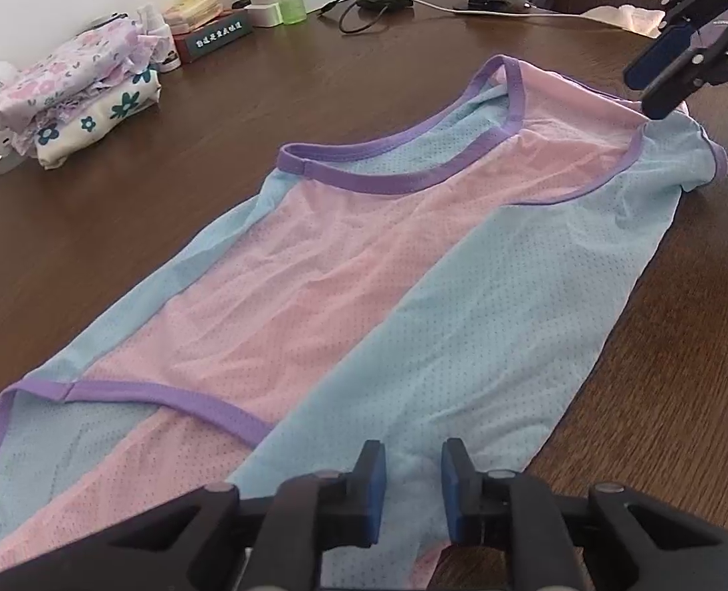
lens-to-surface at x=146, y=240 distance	295 mm
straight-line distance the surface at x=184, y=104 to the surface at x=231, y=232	258 mm
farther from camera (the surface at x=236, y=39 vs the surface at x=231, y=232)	the surface at x=236, y=39
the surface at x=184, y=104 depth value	451 mm
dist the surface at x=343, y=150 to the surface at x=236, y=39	412 mm
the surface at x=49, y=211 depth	364 mm
